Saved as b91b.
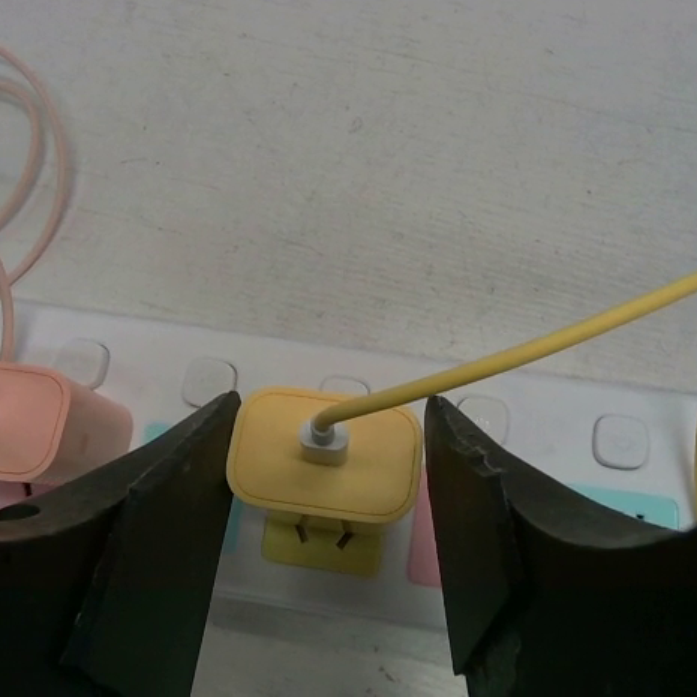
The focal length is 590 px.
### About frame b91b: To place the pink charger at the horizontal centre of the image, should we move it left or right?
Right

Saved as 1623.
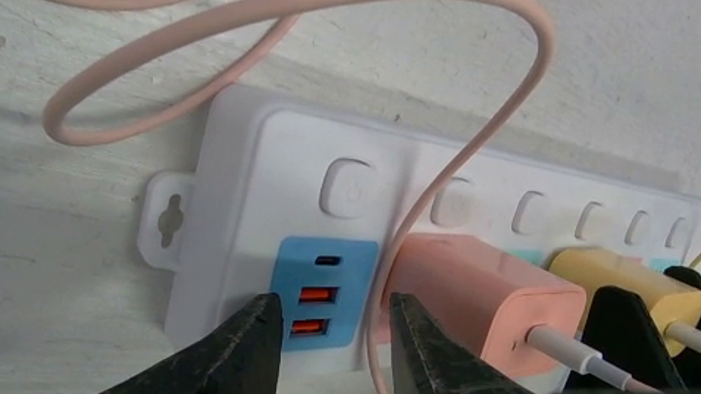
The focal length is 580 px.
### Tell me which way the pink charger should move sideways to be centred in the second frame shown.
Left

